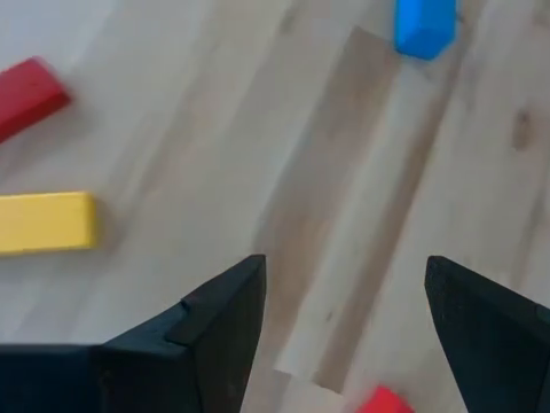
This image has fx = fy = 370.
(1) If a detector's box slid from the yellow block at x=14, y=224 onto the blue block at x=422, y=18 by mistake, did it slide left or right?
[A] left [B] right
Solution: [B] right
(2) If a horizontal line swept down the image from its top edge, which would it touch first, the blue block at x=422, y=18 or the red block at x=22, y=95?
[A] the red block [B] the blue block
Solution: [B] the blue block
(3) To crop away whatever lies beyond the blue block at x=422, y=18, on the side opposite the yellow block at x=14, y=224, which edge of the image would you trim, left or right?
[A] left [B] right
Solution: [B] right
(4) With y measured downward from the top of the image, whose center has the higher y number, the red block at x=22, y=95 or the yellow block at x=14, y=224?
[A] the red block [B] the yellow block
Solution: [B] the yellow block
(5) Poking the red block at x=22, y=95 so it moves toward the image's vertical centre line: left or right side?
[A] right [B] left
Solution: [B] left
